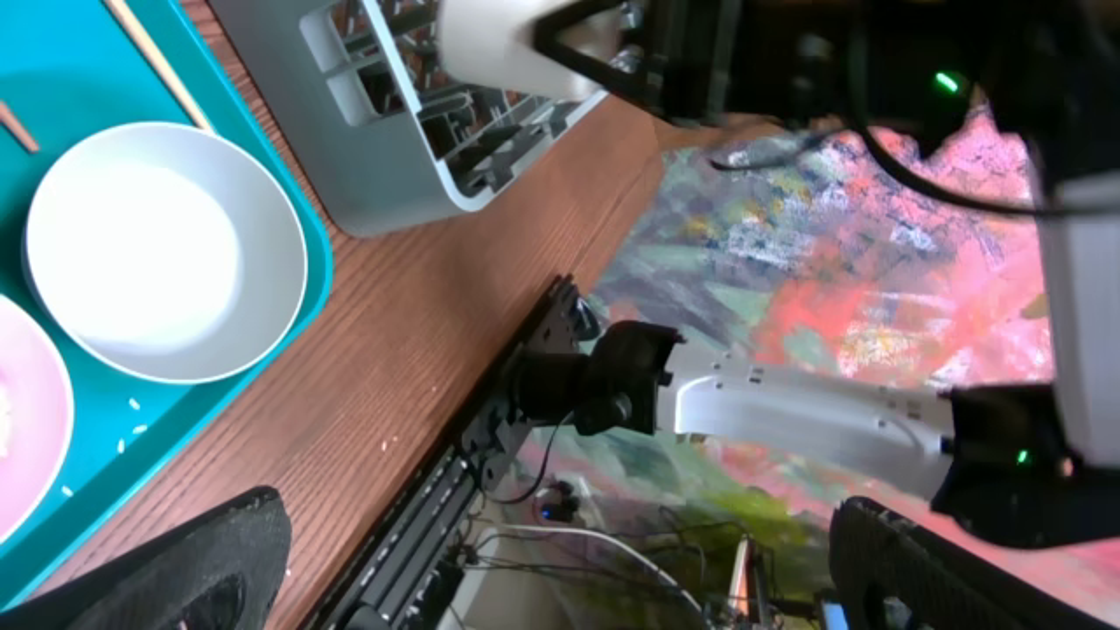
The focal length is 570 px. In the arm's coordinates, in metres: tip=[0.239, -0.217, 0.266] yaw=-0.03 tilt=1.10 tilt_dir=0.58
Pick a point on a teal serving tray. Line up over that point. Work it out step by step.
Teal serving tray: at (79, 81)
Where the gripper would land: (36, 421)
Gap right in the picture ≈ 0.016 m
Gap up in the picture ≈ 0.155 m
Picture right, in the arm's axes = (cos(yaw), sin(yaw)) = (cos(-0.03), sin(-0.03)) = (1.000, -0.030)
Picture up, in the arm's axes = (-sin(yaw), cos(yaw)) = (0.030, 1.000)
Move = gap right · picture right + gap up · picture up = 0.016 · (1.000, -0.030) + 0.155 · (0.030, 1.000) = (0.021, 0.155) m
New position = tip + move = (0.239, -0.217) + (0.021, 0.155) = (0.260, -0.062) m
Length of the move = √(0.021² + 0.155²) = 0.156 m
Lined up before moving (within 0.02 m)? 0.156 ≥ 0.02, so no
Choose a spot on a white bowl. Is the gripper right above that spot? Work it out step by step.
White bowl: at (165, 247)
Where the gripper would land: (36, 421)
Gap right in the picture ≈ 0.056 m
Gap up in the picture ≈ 0.082 m
Picture right, in the arm's axes = (cos(yaw), sin(yaw)) = (cos(-0.03), sin(-0.03)) = (1.000, -0.030)
Picture up, in the arm's axes = (-sin(yaw), cos(yaw)) = (0.030, 1.000)
Move = gap right · picture right + gap up · picture up = 0.056 · (1.000, -0.030) + 0.082 · (0.030, 1.000) = (0.058, 0.080) m
New position = tip + move = (0.239, -0.217) + (0.058, 0.080) = (0.297, -0.137) m
Length of the move = √(0.058² + 0.080²) = 0.099 m
Lined up (within 0.02 m)? 0.099 ≥ 0.02, so no
